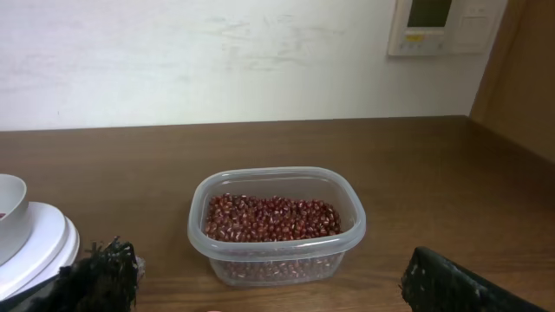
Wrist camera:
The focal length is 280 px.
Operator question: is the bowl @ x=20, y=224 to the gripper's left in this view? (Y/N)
Y

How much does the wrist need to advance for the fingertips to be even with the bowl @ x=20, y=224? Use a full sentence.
The fingertips would draw even with the bowl @ x=20, y=224 after a forward move of 13.0 centimetres.

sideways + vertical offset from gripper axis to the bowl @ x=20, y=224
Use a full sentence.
Aligning the claw with the bowl @ x=20, y=224 in the gripper's own frame takes 23.2 centimetres to the left and 9.1 centimetres down.

